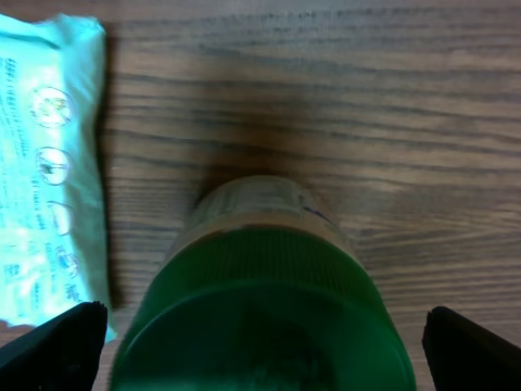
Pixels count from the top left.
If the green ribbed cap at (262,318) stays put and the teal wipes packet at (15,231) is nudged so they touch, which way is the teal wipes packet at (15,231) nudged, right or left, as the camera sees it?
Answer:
right
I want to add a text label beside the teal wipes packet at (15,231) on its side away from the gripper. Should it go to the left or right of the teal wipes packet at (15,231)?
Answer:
left
